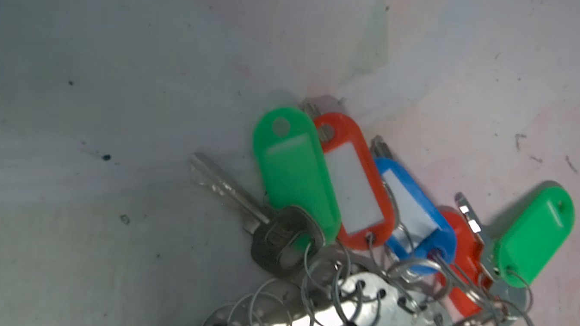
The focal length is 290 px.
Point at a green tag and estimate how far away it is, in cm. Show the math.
Pixel: (527, 246)
Edge pixels: (500, 277), (570, 198)
Size in the image = √((570 − 500)² + (277 − 198)²) = 106 px
True size ≈ 4.7 cm
Depth = focal length × true size ÷ size in the image = 290 × 4.7 ÷ 106 = 12.9 cm
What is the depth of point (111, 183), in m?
0.09
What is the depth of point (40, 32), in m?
0.09
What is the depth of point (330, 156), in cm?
10.3
